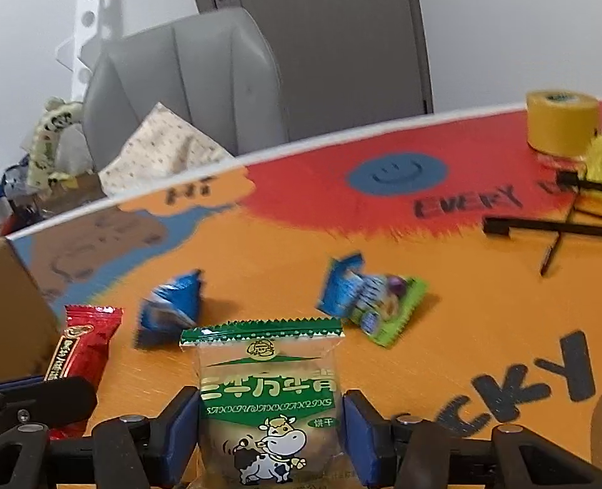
Prompt: is pixel (383, 210) further away than 0.2 meters from cam
Response: Yes.

Prompt: How far from the camera would you say pixel (539, 219) is? [m]
Response: 0.313 meters.

Prompt: Depth reading at pixel (156, 454)? [m]
Response: 0.090 meters.

Prompt: Which is farther away in this picture, pixel (407, 238) or pixel (396, 440)?
Response: Pixel (407, 238).

Prompt: Give me the range from the camera to pixel (253, 67). [m]
Response: 0.930 meters.

Prompt: How far are pixel (407, 238) and pixel (253, 67) from each other? [m]
Response: 0.713 meters.

